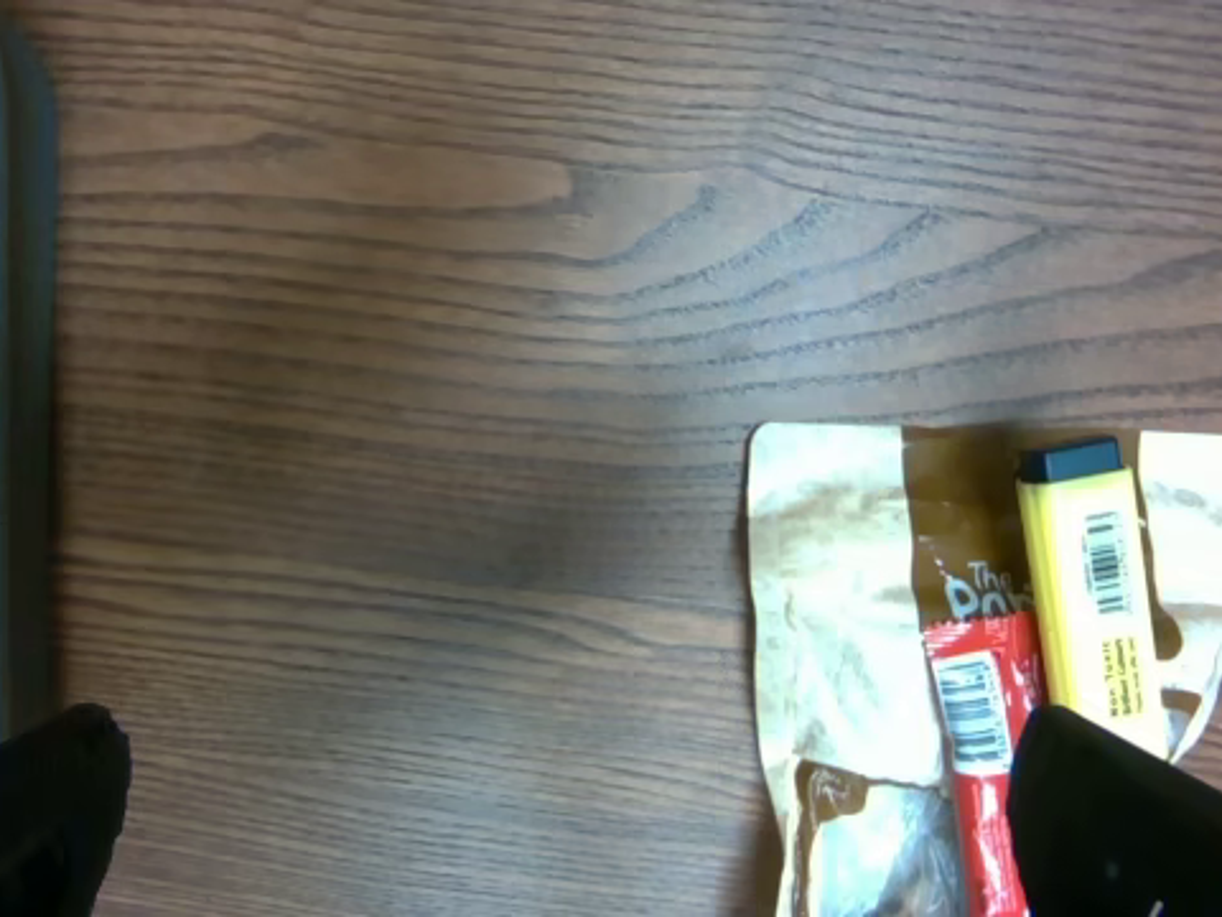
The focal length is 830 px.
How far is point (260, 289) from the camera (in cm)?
23.6
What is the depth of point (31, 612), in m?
0.23
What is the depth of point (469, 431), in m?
0.24
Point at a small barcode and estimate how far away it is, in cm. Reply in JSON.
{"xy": [1103, 526], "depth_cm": 20.3}
